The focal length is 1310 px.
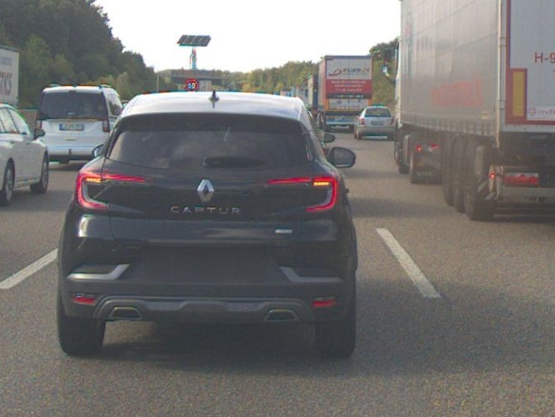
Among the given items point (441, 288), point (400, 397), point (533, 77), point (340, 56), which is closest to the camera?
point (400, 397)

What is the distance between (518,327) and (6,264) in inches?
212

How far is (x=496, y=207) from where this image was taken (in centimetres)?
1762

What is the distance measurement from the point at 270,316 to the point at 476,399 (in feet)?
4.03

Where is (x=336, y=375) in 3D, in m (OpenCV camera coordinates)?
(0.33, 0.89, 7.46)

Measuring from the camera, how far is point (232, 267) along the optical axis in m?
7.39

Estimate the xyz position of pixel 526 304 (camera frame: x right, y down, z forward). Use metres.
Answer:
(1.94, 0.71, 10.27)

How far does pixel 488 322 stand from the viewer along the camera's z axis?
930 cm

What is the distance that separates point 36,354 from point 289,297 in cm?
174

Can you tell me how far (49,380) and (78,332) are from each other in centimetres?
41

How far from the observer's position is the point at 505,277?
470 inches

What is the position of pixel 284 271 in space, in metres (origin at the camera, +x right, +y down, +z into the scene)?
(0.04, 0.33, 7.26)

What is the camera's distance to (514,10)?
48.3 ft

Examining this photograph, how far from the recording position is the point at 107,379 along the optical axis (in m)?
7.33

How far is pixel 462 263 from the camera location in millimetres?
12898

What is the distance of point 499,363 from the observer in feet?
25.9

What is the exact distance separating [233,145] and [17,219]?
10379 millimetres

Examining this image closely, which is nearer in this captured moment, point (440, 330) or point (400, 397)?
point (400, 397)

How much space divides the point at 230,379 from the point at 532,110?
8404mm

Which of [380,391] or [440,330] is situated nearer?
[380,391]

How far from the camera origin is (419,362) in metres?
7.83

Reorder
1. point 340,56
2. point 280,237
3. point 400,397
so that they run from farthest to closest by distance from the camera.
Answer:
point 340,56, point 280,237, point 400,397
